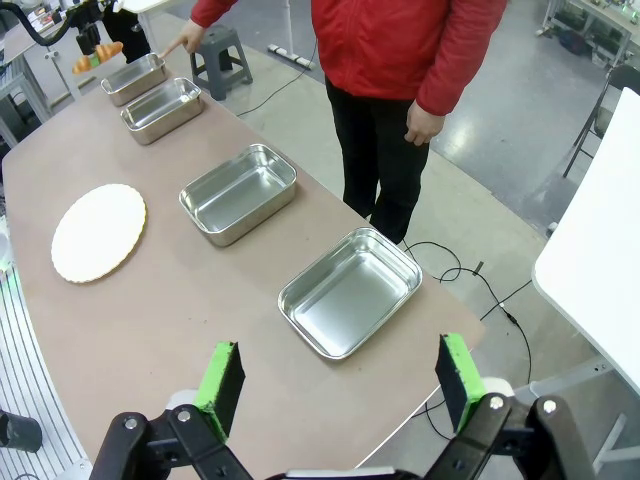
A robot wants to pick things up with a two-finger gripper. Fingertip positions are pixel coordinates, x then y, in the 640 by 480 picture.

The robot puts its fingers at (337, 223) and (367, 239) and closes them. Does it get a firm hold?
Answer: No

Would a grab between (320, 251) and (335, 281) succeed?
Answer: Yes

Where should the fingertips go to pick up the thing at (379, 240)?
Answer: [[355, 334], [368, 355]]

